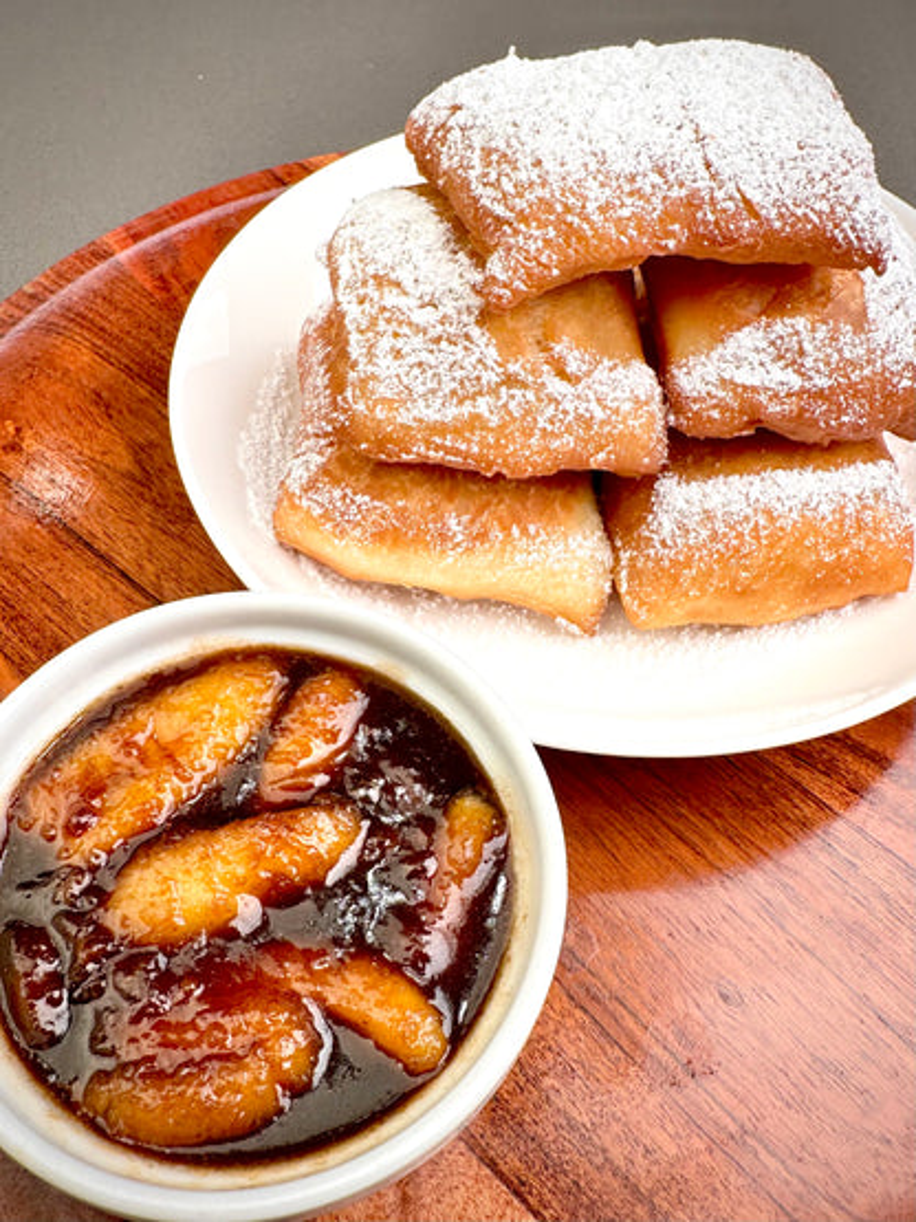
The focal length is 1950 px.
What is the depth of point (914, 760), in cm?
35.9
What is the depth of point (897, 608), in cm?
38.2
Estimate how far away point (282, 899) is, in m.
0.27
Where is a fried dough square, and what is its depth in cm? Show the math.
Pixel: (648, 164)
Opposite edges: (415, 155), (873, 168)
Span in pixels = √((873 − 415)² + (168 − 155)²) = 458 px
True span ≈ 8.5 cm
Depth = focal length × true span / span in pixels = 1950 × 8.5 / 458 = 36.2 cm
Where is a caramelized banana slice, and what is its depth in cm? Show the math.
Pixel: (150, 758)
Opposite edges: (40, 835), (280, 670)
Span in pixels = √((280 − 40)² + (835 − 670)²) = 291 px
True span ≈ 4.1 cm
Depth = focal length × true span / span in pixels = 1950 × 4.1 / 291 = 27.5 cm
